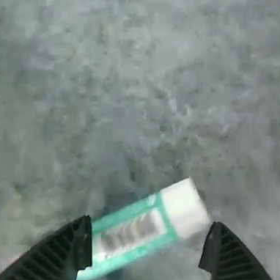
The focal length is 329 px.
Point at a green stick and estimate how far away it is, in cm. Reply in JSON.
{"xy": [136, 232], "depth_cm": 12.3}
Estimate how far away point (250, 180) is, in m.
0.13
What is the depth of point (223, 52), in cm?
12.5
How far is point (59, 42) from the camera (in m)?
0.14
